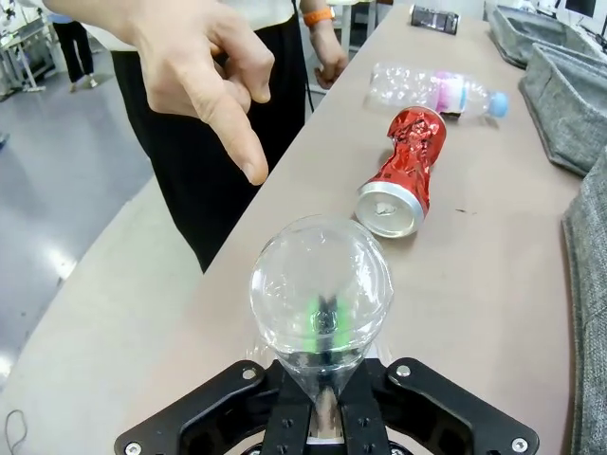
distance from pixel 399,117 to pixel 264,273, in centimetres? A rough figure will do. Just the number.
23
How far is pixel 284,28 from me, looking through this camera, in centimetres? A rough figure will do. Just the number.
45
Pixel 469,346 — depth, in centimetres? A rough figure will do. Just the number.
20
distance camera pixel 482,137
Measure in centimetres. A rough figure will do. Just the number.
35
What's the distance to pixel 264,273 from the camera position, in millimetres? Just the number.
122
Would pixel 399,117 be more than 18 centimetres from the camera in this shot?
Yes.
